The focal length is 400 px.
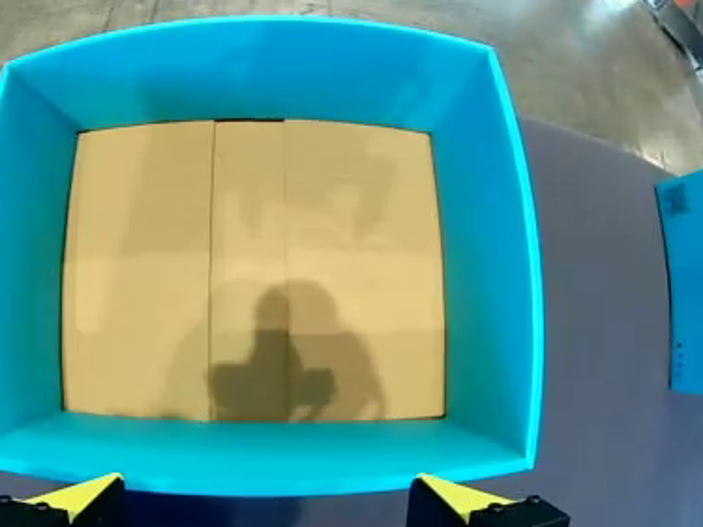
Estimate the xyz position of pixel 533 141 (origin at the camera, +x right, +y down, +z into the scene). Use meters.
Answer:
(0.223, -0.152, 0.430)

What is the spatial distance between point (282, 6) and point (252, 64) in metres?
1.206

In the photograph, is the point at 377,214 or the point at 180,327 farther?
the point at 377,214

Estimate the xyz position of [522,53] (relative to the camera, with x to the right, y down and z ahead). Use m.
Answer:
(0.763, -0.911, 1.417)

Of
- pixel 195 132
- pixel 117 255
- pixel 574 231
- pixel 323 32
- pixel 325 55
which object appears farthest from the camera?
pixel 574 231

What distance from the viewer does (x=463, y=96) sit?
1.015ft

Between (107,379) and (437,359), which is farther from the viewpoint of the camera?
(437,359)

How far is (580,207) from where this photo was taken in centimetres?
43.0

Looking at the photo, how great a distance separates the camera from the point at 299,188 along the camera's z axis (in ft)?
1.156

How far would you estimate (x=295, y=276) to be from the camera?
339mm

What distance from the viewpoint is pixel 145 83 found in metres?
0.273

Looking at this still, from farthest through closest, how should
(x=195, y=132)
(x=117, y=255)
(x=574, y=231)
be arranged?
(x=574, y=231)
(x=195, y=132)
(x=117, y=255)

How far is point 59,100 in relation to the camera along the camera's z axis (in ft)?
0.847

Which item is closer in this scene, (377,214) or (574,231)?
(377,214)

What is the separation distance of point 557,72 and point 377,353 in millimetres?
1722

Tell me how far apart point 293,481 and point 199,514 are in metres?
0.182

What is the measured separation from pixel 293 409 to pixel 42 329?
231 millimetres

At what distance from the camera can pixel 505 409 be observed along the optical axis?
0.823ft

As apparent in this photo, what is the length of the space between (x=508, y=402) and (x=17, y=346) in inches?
14.30

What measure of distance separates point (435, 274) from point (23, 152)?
0.373 meters

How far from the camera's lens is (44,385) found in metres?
0.248

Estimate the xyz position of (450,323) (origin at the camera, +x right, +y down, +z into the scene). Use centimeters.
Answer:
(9.1, 5.1, 35.1)

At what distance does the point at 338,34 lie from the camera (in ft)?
0.818
